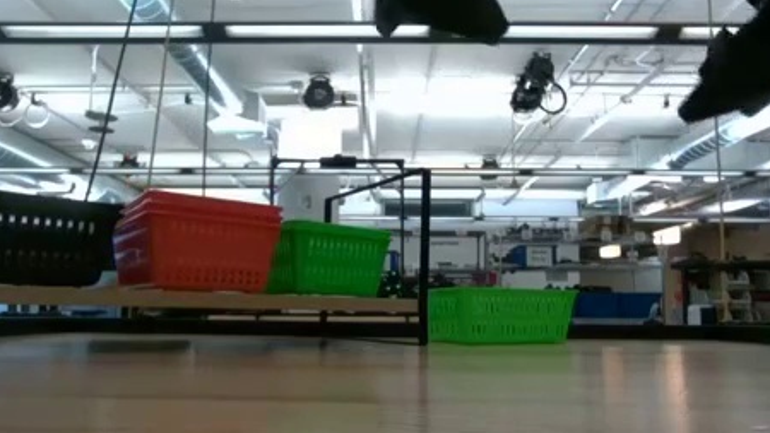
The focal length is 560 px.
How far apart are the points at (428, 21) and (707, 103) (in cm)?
19.2
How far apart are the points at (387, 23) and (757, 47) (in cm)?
24.8
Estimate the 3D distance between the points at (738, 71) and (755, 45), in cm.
1.5
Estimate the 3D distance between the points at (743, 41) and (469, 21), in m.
0.159
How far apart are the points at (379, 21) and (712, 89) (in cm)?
24.4
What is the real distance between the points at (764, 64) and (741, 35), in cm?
2.0
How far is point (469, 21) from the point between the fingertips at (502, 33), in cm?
2.5
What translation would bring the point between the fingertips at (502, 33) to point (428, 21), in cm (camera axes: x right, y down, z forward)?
-4.9, -1.5, 1.7
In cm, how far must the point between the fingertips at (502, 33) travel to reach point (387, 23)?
10.0
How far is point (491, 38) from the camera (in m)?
0.386
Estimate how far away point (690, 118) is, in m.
0.357
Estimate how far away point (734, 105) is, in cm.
35.6
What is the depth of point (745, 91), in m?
0.358
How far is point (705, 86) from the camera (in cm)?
31.7
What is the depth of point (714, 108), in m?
0.356
